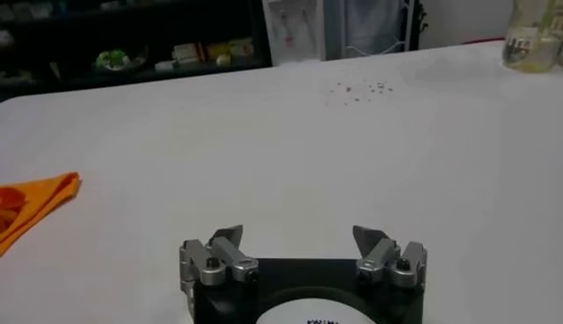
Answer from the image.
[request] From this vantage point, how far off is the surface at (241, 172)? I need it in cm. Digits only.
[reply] 37.2
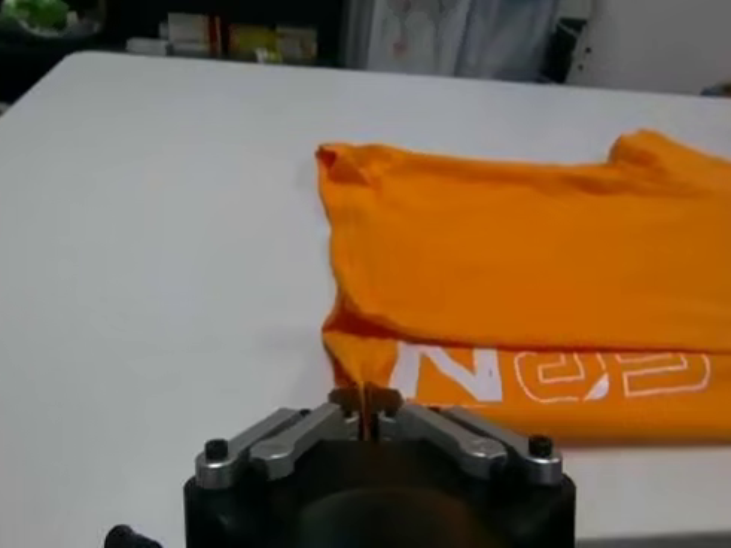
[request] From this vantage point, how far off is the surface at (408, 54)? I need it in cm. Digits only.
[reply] 161.6
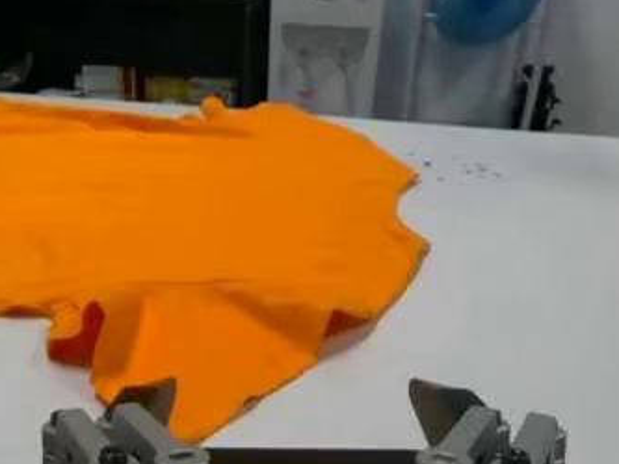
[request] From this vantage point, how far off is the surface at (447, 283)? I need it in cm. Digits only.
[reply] 42.3
